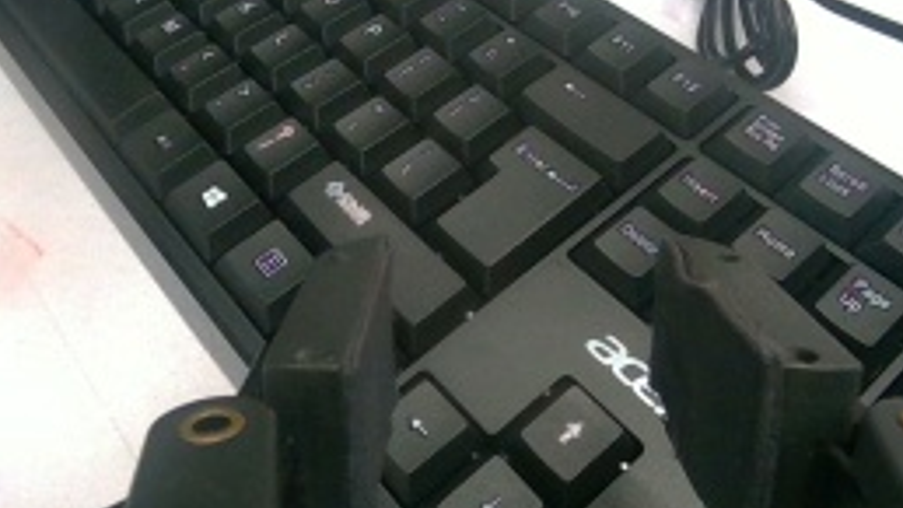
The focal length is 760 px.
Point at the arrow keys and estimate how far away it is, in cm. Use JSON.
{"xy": [530, 450], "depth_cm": 13.1}
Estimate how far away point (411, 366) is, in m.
0.148
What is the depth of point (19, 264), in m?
0.187
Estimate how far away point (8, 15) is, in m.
0.222
